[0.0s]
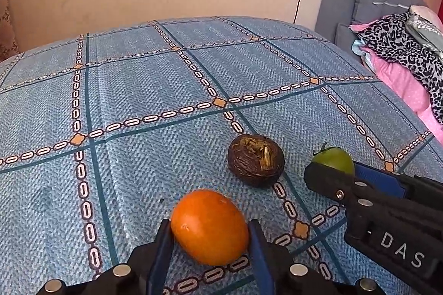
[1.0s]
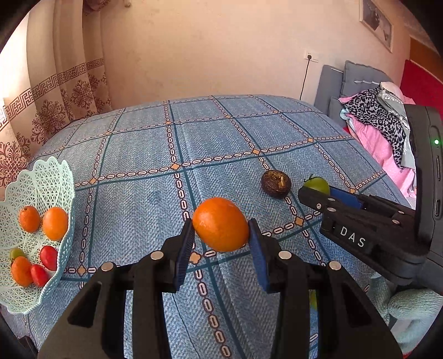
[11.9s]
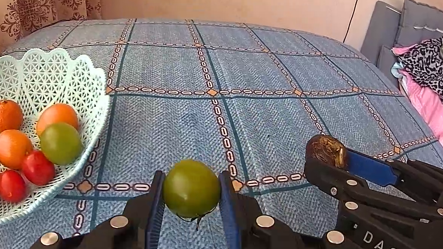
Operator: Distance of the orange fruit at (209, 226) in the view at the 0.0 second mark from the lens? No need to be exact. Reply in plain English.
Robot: I'd say 104 mm.
